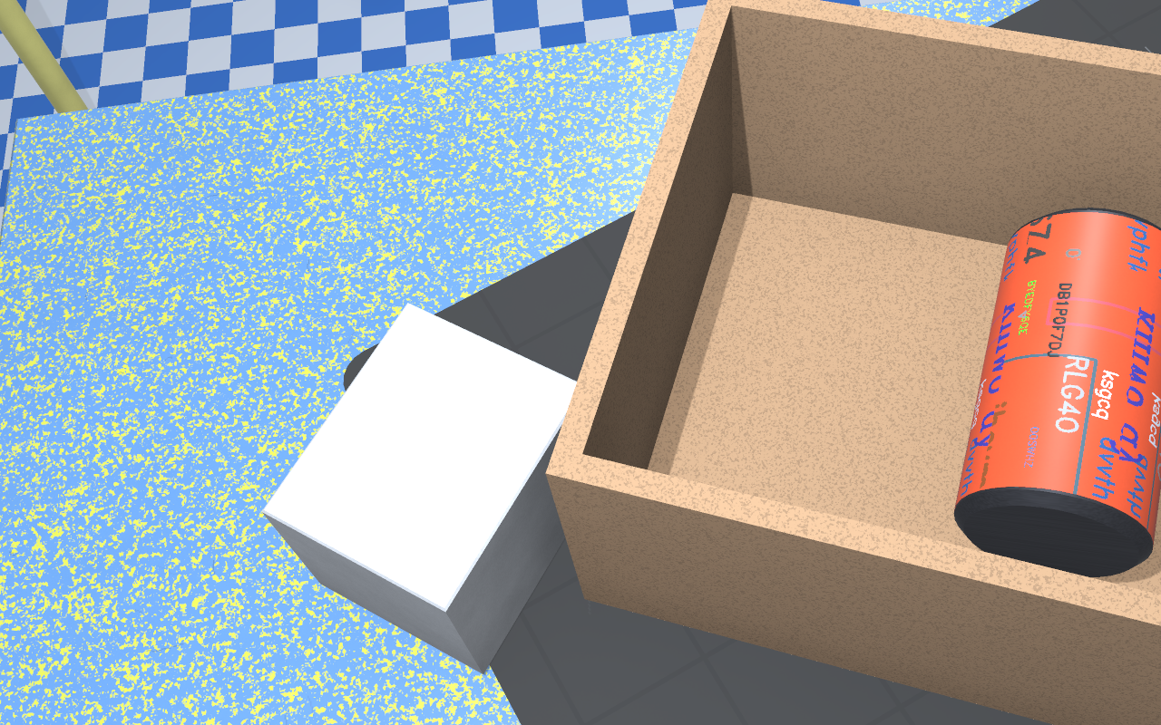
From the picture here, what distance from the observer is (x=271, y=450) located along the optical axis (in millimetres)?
568

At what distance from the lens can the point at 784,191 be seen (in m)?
0.586

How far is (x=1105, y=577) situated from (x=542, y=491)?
0.208 metres

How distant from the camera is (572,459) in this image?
16.46 inches

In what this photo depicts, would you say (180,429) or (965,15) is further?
(965,15)

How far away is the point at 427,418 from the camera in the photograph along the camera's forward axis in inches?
18.85

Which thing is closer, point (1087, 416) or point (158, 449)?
point (1087, 416)

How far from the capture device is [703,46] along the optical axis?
1.602ft

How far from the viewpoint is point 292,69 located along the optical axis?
1579 millimetres

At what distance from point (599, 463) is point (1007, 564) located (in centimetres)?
12.1

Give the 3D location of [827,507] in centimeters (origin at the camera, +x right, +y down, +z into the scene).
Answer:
(9.4, 5.5, 52.7)

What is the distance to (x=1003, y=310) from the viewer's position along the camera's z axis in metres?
0.507

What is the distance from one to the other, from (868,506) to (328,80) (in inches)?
12.84

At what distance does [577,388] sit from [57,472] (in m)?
0.263

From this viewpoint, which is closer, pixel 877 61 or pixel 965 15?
pixel 877 61

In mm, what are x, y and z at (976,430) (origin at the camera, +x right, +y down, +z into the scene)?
(140, 24, 489)

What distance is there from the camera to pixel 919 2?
64.4 centimetres

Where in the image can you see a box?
(433, 487)
